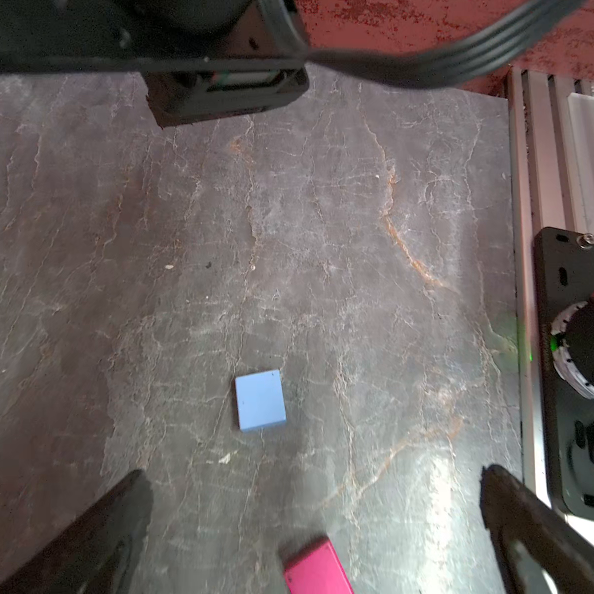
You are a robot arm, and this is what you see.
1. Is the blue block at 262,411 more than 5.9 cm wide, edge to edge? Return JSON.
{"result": false}
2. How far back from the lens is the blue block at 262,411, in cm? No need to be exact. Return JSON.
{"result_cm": 21}
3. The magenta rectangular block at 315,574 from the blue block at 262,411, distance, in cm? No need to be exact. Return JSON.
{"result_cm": 8}
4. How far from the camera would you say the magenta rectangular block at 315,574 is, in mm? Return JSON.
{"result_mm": 173}
